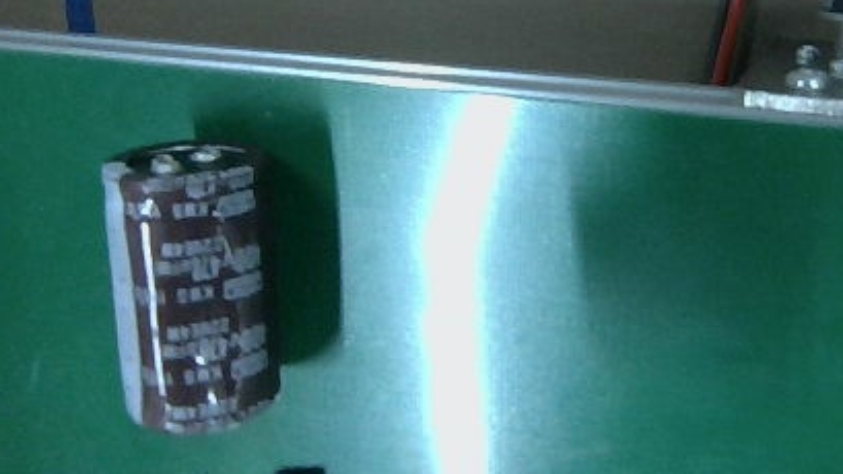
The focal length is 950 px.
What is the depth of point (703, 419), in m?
0.180
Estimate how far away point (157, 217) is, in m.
0.180
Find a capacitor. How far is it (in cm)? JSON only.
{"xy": [188, 235], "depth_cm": 18.2}
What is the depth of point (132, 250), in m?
0.182
